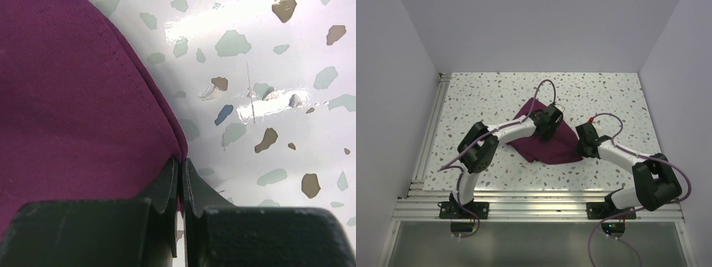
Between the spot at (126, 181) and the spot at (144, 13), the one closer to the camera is the spot at (144, 13).
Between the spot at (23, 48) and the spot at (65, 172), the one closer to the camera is the spot at (23, 48).
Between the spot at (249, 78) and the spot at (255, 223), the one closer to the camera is the spot at (255, 223).
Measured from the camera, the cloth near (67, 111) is 143 millimetres away.
